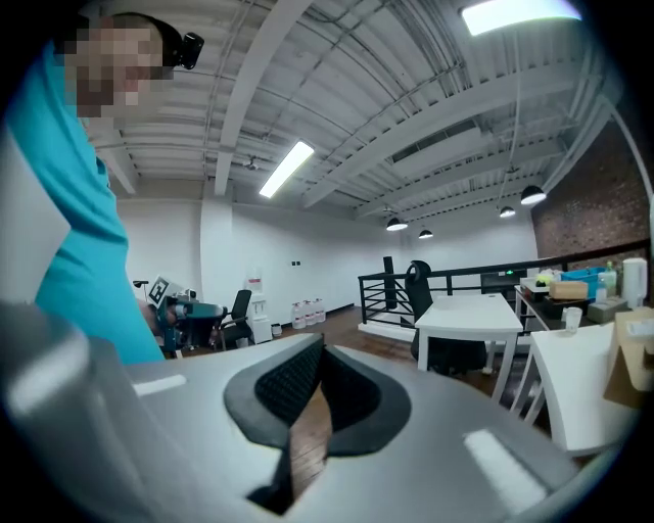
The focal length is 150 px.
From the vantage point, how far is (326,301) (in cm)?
399.1

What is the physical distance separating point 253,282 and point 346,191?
10.668 feet

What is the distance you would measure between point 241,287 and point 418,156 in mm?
4414

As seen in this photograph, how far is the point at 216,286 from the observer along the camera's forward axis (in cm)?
261.1

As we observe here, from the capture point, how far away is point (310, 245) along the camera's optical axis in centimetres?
400.2

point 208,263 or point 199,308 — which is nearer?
point 199,308

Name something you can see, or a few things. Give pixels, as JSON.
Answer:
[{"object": "table", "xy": [471, 315]}, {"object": "chair", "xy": [419, 290]}]

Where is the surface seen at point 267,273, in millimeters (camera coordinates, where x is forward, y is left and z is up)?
(3328, 1255, -463)

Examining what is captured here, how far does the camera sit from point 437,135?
1928mm

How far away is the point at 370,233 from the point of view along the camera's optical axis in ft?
17.220

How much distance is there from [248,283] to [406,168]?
4124 millimetres

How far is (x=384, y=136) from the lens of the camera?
209.4 cm

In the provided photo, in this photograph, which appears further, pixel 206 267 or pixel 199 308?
pixel 206 267

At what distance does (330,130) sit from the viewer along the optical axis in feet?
6.778

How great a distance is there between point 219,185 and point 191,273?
5.961 ft

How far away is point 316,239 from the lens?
4136mm

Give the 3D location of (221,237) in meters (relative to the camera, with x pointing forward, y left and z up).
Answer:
(2.803, 2.072, 0.306)

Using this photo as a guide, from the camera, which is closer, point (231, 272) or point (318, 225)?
point (231, 272)
